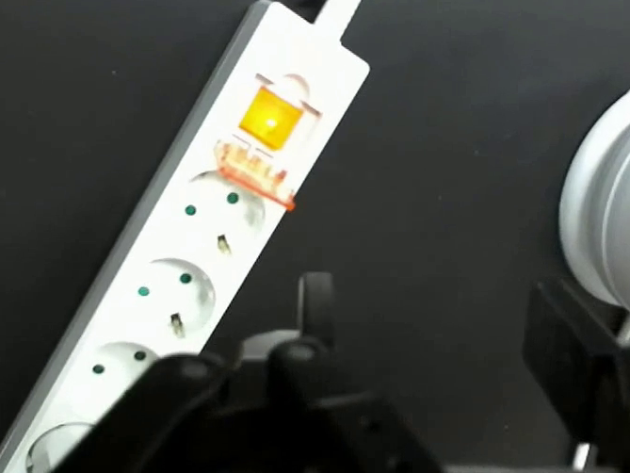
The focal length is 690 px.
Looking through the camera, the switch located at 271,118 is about 27.8 cm away.
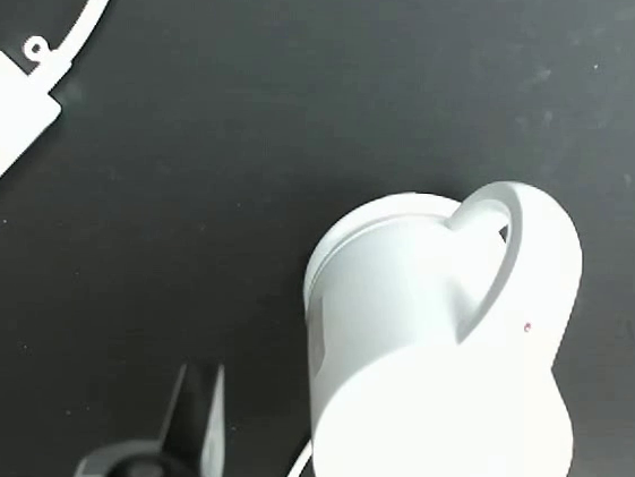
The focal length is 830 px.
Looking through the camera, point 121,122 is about 50.7 cm away.
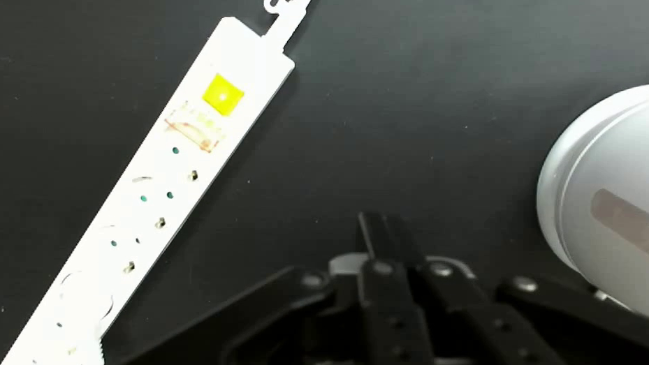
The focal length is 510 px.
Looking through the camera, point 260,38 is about 31.4 cm away.
